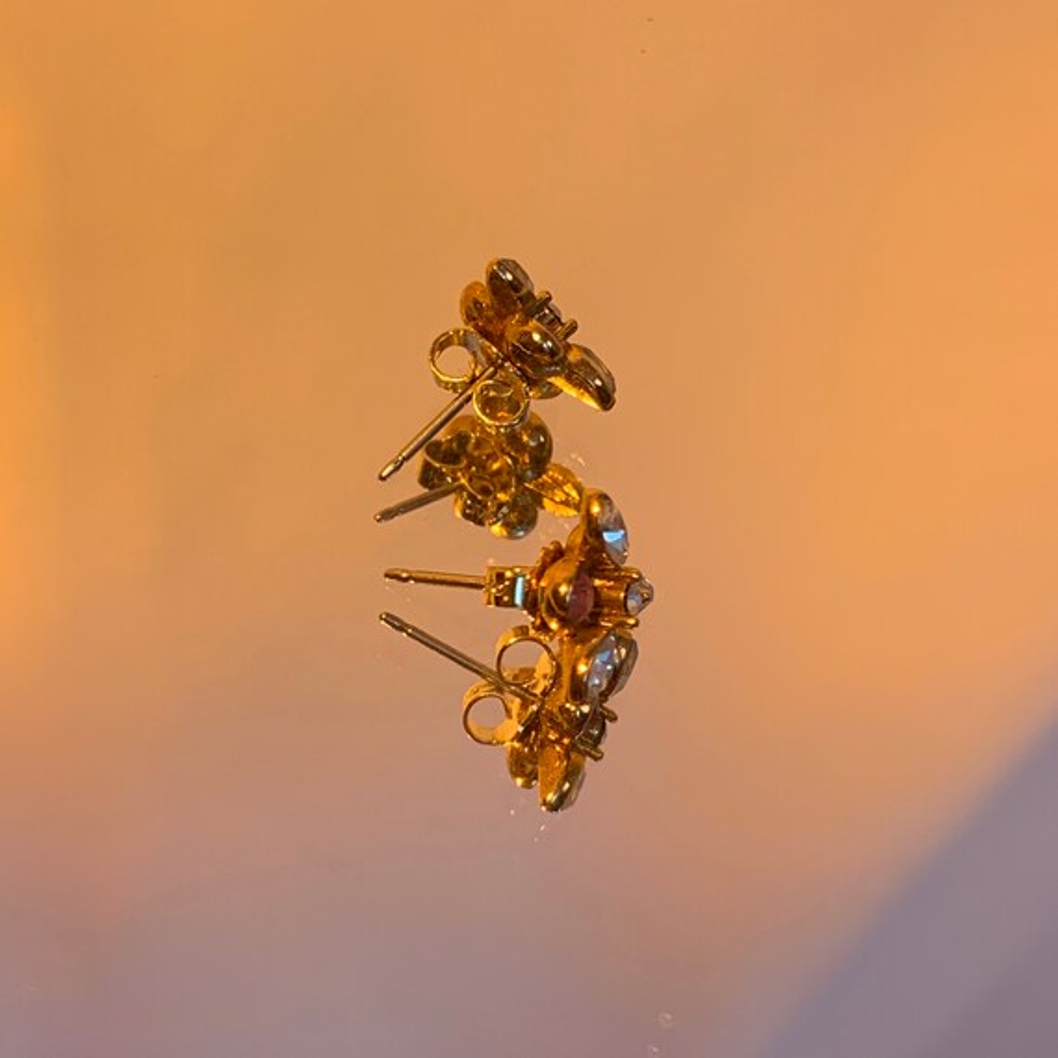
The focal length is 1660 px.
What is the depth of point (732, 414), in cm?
12.4
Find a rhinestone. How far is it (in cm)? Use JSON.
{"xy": [613, 531], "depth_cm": 10.1}
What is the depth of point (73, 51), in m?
0.12
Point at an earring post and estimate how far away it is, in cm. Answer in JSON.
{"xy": [437, 424], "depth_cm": 10.7}
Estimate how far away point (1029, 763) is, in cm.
12.5
